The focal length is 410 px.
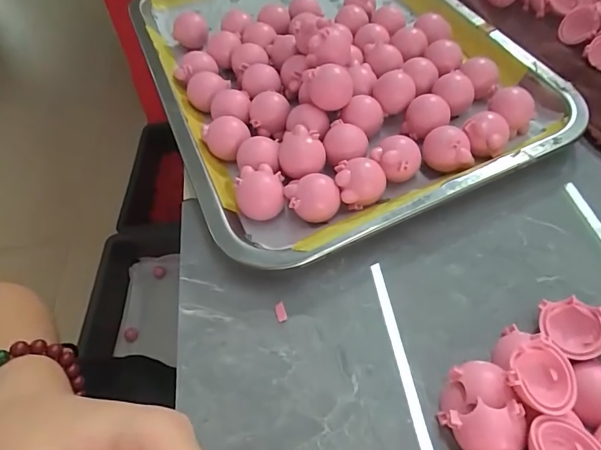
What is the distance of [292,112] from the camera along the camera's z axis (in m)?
0.281

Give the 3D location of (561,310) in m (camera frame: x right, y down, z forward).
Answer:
(0.132, 0.044, 0.199)

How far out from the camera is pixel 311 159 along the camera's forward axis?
25.6 centimetres

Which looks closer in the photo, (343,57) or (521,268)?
(521,268)

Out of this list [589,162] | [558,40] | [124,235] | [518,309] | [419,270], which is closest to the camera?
[518,309]

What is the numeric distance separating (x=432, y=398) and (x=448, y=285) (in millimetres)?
62

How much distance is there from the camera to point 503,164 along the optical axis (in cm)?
24.3

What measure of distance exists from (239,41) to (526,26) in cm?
25.3

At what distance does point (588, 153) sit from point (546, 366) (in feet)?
0.548

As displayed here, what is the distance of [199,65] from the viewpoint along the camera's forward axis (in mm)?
313

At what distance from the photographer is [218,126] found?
27.8cm

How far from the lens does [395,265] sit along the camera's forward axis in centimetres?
23.9

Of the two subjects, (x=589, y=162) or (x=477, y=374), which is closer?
(x=477, y=374)

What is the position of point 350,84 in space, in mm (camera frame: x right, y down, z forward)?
(34, -94, 268)

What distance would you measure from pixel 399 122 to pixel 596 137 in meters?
0.134

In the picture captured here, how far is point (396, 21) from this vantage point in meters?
0.367

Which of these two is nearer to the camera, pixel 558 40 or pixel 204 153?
pixel 204 153

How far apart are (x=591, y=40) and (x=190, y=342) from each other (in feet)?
1.206

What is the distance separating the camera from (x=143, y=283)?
1.126 meters

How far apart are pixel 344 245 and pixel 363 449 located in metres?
0.098

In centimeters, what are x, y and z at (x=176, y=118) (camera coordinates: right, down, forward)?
(-8.6, -7.5, 29.3)

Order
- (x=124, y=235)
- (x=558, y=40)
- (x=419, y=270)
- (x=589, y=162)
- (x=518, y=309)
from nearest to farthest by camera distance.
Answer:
1. (x=518, y=309)
2. (x=419, y=270)
3. (x=589, y=162)
4. (x=558, y=40)
5. (x=124, y=235)

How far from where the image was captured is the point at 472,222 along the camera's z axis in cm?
24.6
